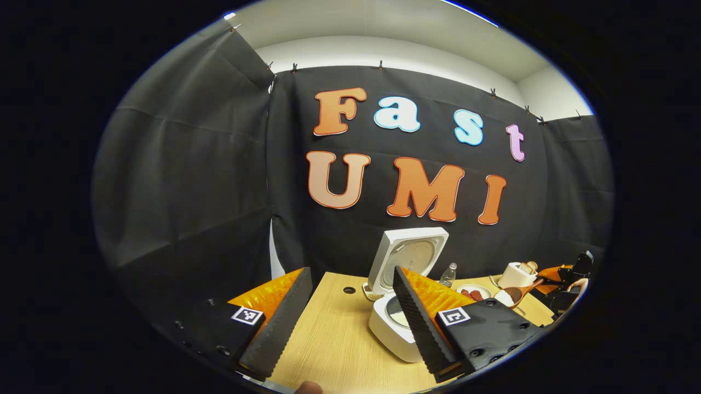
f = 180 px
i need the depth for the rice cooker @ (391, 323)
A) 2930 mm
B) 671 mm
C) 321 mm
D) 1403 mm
C)
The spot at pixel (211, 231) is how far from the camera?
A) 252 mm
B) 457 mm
B)
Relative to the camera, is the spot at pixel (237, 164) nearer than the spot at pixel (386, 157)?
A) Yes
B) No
A)
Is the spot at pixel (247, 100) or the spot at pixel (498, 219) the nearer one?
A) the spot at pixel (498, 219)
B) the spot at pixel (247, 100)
B)
